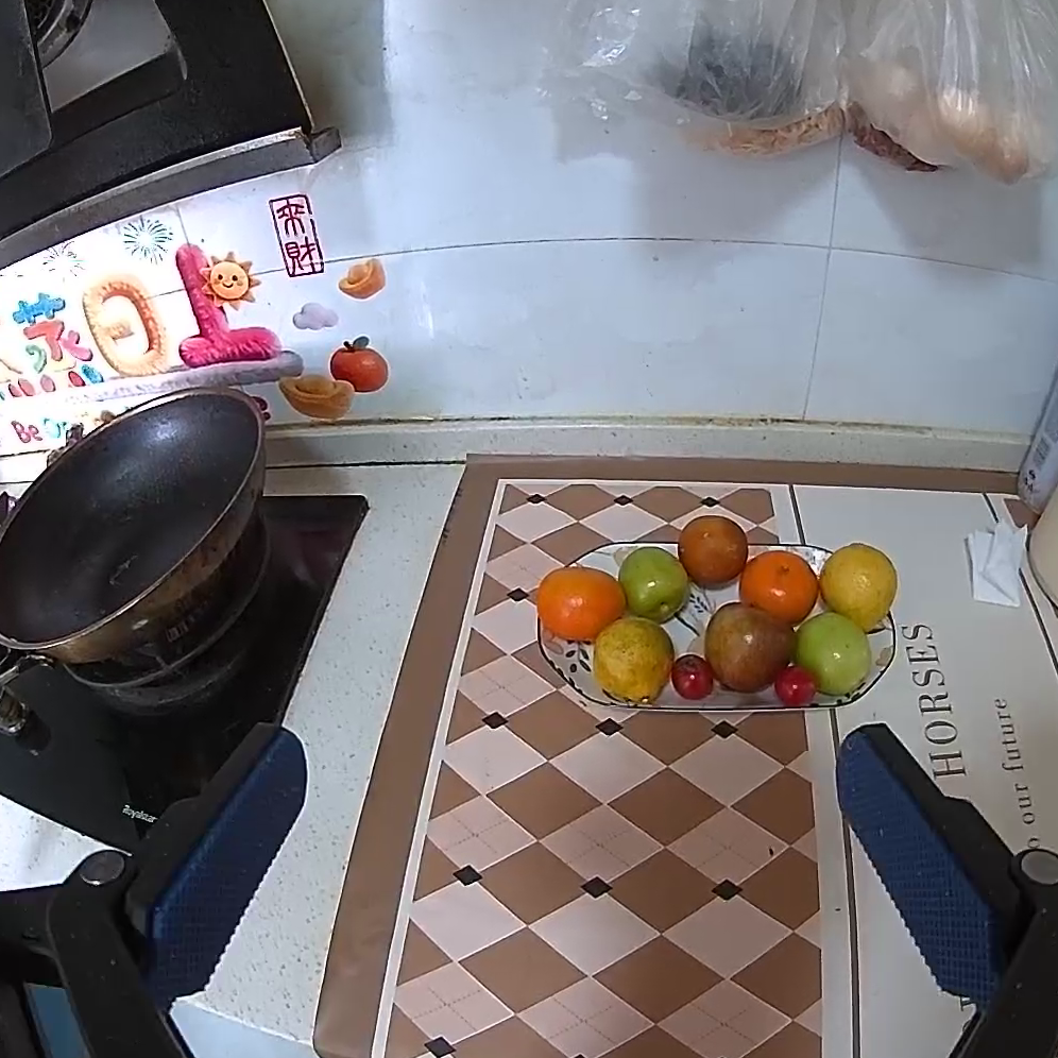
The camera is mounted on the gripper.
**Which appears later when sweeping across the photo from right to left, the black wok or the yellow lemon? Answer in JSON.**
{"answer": "the black wok"}

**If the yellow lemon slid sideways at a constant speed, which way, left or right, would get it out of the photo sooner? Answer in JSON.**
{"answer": "right"}

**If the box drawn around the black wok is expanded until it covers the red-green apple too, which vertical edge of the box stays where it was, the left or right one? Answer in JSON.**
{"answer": "left"}

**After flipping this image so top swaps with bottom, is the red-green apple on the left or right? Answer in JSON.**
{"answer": "right"}

